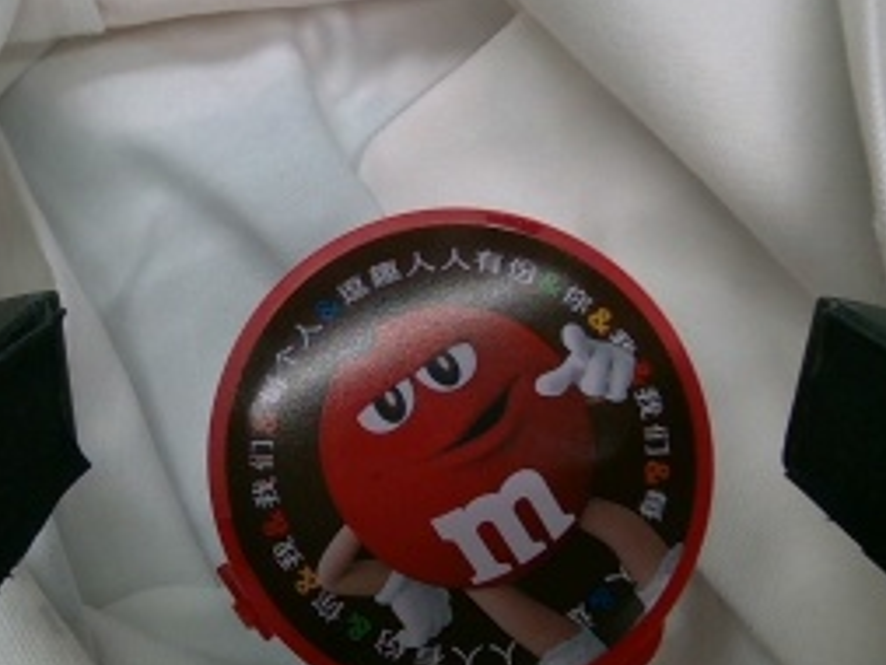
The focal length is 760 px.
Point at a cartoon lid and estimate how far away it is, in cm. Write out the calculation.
Pixel: (464, 456)
Edges: (211, 463), (709, 463)
Size in the image = 709 − 211 = 498 px
Actual size ≈ 6.2 cm
Depth = focal length × actual size / size in the image = 760 × 6.2 / 498 = 9.5 cm
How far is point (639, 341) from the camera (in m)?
0.097
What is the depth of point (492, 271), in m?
0.098
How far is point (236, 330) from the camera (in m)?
0.180
